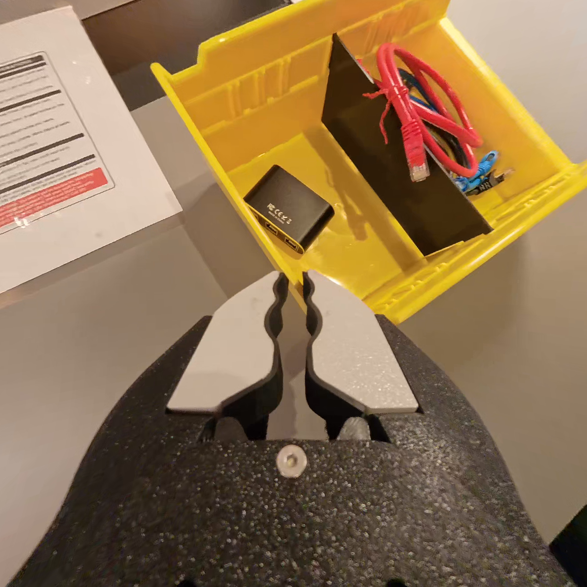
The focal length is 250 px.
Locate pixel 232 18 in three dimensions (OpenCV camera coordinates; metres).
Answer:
(-0.072, -0.325, 0.291)

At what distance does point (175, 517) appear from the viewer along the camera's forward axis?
0.042 m

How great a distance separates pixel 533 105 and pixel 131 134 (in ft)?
1.544

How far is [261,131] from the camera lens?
22.7cm

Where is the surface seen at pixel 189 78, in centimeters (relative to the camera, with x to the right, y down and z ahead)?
(-6.7, -14.0, 16.0)

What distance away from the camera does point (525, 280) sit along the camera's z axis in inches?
10.22

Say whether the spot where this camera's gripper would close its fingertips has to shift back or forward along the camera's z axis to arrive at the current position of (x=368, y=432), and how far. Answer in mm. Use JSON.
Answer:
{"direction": "back", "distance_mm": 86}

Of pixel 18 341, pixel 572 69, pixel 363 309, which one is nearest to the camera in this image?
pixel 363 309

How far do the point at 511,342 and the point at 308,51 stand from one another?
0.318 meters

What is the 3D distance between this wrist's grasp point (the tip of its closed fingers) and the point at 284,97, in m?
0.172

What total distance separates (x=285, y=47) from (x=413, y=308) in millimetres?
204

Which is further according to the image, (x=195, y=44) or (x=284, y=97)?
(x=195, y=44)

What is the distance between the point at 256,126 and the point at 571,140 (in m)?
0.378

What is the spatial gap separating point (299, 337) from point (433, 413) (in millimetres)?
171

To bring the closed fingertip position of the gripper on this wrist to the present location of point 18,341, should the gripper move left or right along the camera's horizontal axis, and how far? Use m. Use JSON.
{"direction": "left", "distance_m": 0.234}

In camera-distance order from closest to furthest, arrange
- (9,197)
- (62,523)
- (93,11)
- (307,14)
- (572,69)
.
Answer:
(62,523)
(307,14)
(9,197)
(93,11)
(572,69)

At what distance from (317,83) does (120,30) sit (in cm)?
24.7

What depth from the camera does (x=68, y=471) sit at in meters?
0.196

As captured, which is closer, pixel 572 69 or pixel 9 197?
pixel 9 197

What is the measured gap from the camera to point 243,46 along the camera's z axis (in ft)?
0.533

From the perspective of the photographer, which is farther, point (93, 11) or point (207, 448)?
point (93, 11)

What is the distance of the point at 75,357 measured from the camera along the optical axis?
0.212m

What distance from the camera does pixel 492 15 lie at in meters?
0.325

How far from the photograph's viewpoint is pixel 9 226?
226 mm

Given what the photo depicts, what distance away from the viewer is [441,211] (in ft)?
0.657

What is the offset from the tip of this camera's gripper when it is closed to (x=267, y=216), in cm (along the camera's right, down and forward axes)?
(-2.3, -5.9, 7.9)

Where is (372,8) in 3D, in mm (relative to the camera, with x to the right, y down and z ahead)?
(61, -219, 189)
